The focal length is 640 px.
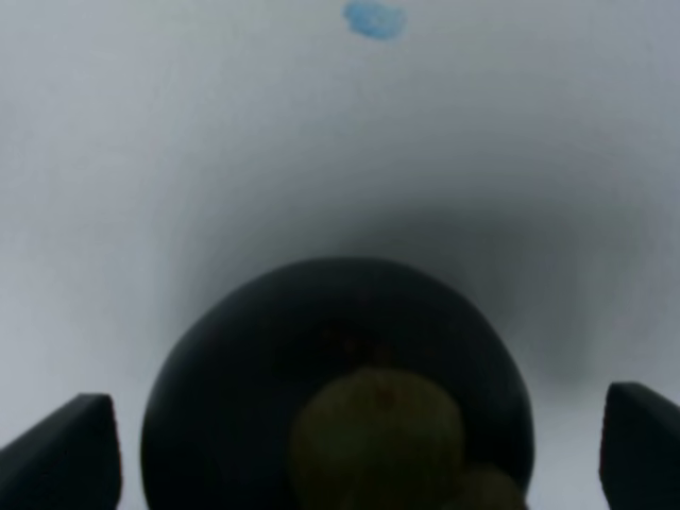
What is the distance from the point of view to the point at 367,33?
0.119 metres

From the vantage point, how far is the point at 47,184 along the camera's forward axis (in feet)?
0.432

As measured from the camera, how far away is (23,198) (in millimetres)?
133

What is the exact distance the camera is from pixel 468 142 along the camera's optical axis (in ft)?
0.414

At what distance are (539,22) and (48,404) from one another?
135mm

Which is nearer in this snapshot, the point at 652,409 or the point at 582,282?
the point at 652,409

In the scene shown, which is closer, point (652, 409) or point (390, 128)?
point (652, 409)

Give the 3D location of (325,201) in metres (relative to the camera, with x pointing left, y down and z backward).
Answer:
(0.003, -0.012, -0.132)

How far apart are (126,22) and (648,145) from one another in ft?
0.334

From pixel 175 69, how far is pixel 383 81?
3.9 cm

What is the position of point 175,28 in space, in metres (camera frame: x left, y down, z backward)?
(0.030, -0.043, -0.119)

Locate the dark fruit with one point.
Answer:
(267,362)

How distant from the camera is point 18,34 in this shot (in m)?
0.120

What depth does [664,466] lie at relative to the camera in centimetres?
9.8

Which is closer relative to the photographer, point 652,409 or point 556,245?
point 652,409

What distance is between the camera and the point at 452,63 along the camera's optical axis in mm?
120

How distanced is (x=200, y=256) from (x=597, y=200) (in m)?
0.083

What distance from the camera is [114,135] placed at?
0.127 meters
